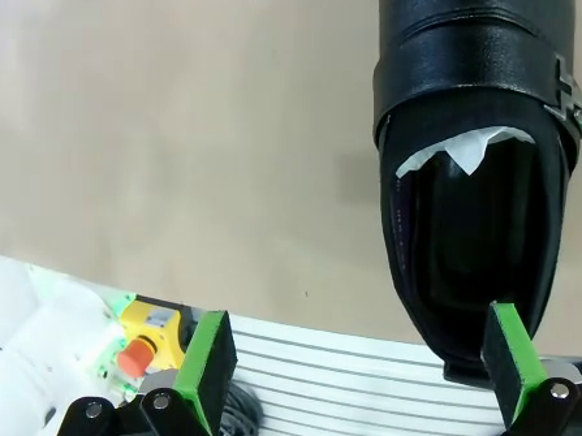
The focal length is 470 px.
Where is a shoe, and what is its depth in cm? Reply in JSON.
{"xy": [470, 18], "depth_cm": 14.0}
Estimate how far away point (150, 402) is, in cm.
9.6
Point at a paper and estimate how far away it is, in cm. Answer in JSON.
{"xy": [457, 152], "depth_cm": 13.5}
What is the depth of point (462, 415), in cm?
50.3
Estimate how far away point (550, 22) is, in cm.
14.9
